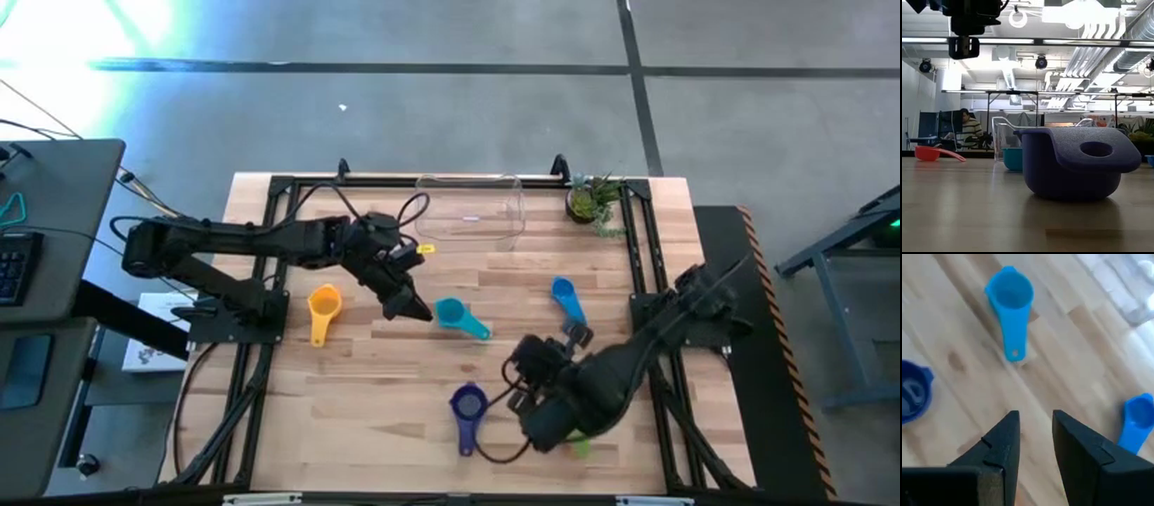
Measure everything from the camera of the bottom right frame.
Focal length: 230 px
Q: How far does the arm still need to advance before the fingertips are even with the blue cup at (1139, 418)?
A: ~20.9 cm
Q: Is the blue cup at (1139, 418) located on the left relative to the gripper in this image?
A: no
